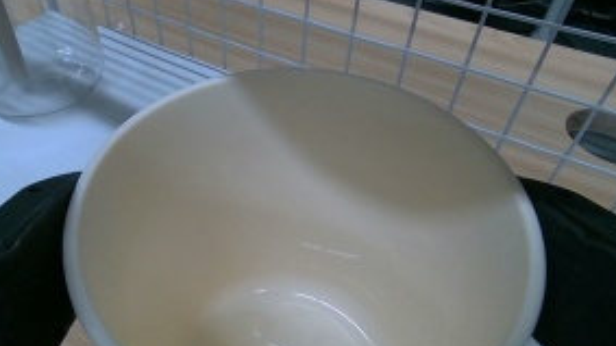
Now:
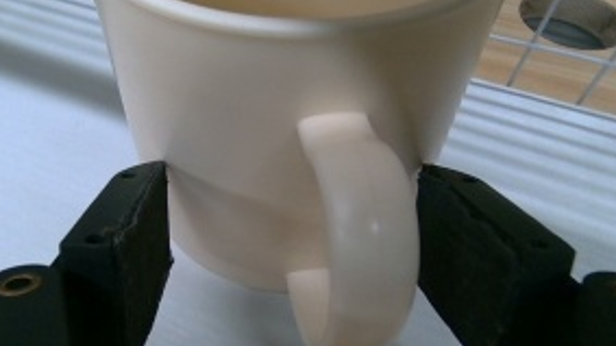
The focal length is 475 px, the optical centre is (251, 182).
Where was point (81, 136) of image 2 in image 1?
hidden
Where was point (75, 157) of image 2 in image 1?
hidden
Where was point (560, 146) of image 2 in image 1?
hidden
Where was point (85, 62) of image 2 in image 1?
hidden
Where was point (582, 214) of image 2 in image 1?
hidden
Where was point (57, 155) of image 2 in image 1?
hidden
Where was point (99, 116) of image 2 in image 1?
hidden
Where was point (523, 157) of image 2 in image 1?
hidden
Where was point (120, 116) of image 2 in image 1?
hidden
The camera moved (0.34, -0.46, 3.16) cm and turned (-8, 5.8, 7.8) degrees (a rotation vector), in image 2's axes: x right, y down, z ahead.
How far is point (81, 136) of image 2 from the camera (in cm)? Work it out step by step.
Match in image 1: hidden, so can't triangulate
Depth ≈ 17.5 cm
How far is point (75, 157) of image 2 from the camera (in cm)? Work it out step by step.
Match in image 1: hidden, so can't triangulate
Depth ≈ 16.9 cm
